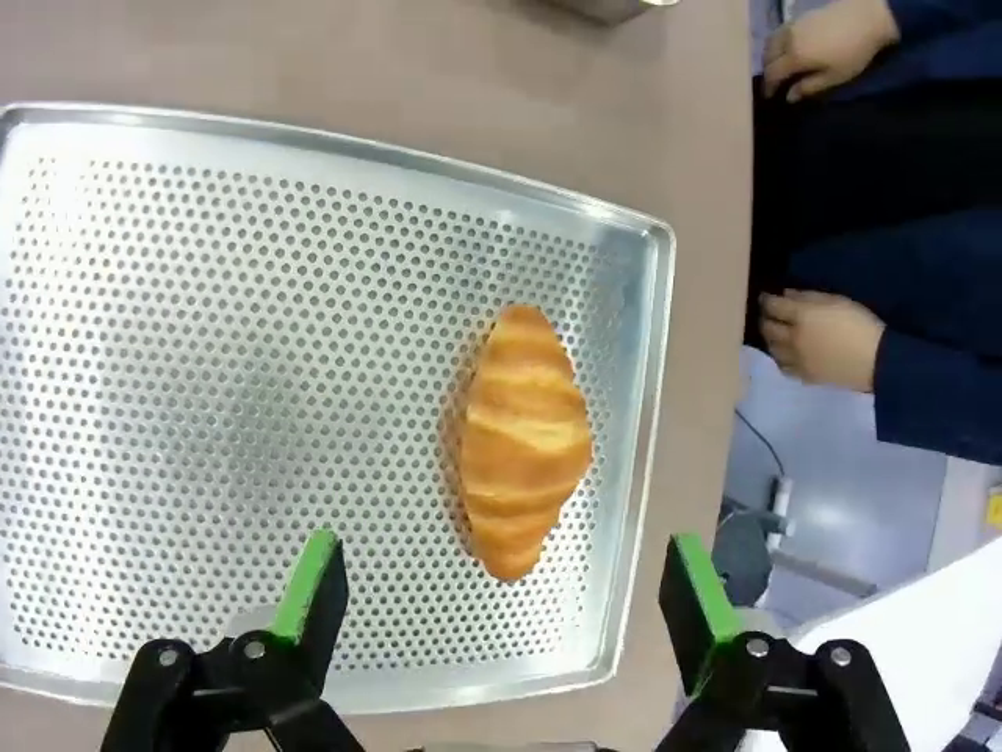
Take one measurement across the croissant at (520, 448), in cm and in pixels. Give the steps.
Real span: about 13.2 cm
Edges: (501, 313), (537, 562)
Span in the image = sqrt((537 - 501)^2 + (562 - 313)^2) = 252 px
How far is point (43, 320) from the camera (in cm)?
21.0
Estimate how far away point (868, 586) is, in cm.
131.7
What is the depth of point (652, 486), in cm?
36.4
